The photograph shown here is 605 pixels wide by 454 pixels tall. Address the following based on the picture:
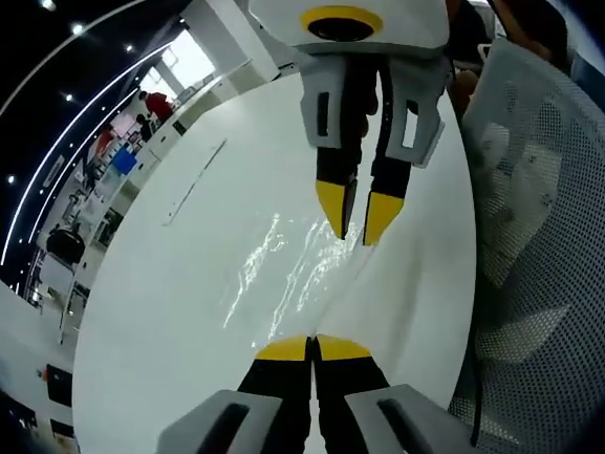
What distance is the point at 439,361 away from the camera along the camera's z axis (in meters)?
0.140

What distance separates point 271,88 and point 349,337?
3.001ft

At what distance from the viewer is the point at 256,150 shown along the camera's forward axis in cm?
48.1

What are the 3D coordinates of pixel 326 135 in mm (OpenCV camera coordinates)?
(16, -61, 140)

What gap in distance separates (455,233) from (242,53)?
4526 millimetres

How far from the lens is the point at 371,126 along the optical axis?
0.355m

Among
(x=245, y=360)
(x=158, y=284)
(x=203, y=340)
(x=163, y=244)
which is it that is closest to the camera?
(x=245, y=360)

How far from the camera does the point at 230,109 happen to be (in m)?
0.865

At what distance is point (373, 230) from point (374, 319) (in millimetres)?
88

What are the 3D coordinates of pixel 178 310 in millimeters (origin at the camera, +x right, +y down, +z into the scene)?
(-208, 138, 311)

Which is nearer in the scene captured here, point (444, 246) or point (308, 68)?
point (308, 68)

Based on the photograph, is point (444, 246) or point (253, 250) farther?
point (253, 250)

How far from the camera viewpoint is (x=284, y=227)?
308 mm

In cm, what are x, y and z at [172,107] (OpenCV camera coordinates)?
(-249.7, -230.4, 327.0)

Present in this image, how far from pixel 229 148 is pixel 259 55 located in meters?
4.155

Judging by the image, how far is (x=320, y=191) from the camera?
17.8cm

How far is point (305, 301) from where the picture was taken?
23.3 cm

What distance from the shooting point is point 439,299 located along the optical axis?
0.562 feet

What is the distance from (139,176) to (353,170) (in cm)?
251.0

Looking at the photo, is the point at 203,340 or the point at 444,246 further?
the point at 203,340

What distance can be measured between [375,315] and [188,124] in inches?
128.40

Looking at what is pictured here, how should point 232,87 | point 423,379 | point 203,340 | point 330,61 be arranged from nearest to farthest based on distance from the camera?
point 330,61, point 423,379, point 203,340, point 232,87

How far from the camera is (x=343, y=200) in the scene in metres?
0.175
